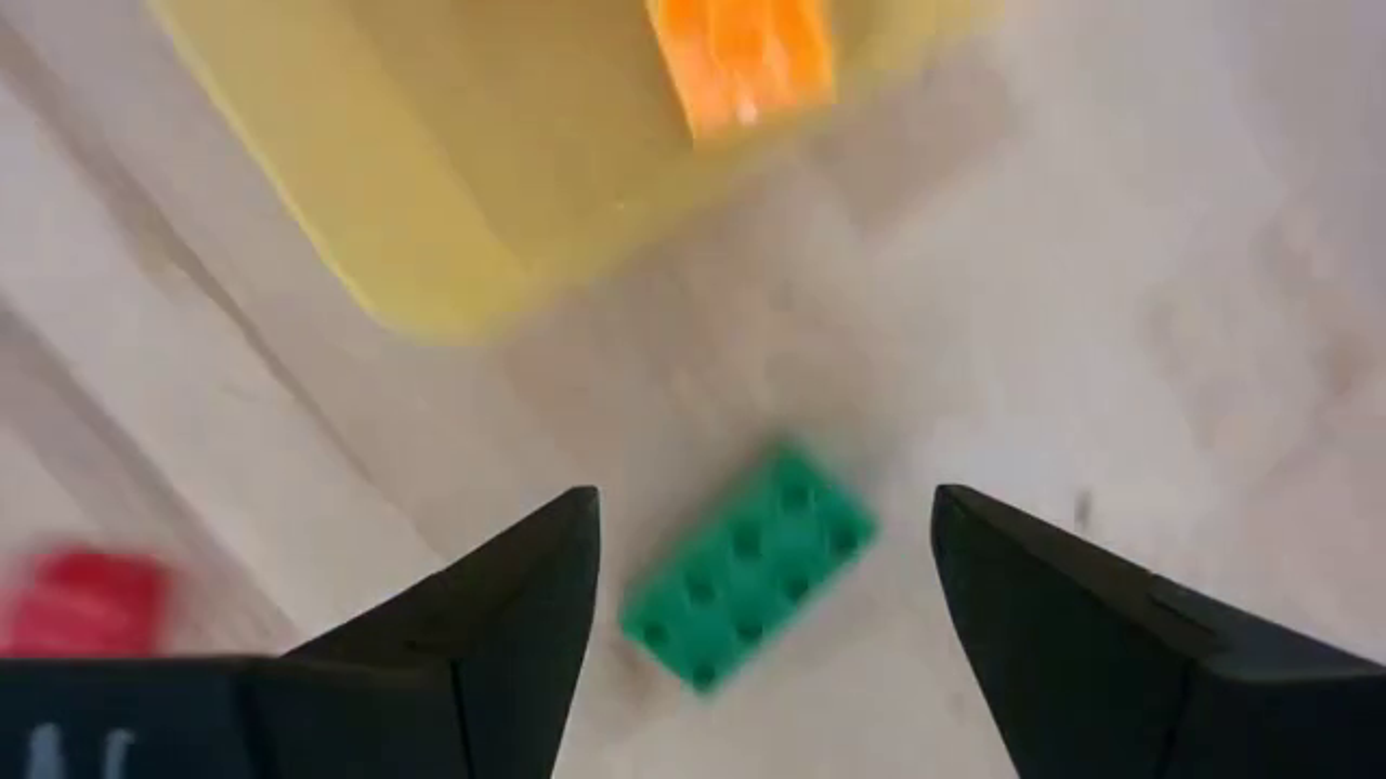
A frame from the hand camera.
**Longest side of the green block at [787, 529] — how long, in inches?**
Roughly 2.5 inches.

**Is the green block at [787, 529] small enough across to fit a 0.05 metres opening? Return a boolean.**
True

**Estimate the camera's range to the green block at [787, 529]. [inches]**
Roughly 6.5 inches.

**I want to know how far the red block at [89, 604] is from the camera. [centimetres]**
Roughly 17.0 centimetres.

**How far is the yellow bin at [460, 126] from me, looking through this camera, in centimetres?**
Roughly 15.5 centimetres.

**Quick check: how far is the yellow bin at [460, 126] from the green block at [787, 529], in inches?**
Roughly 4.7 inches.

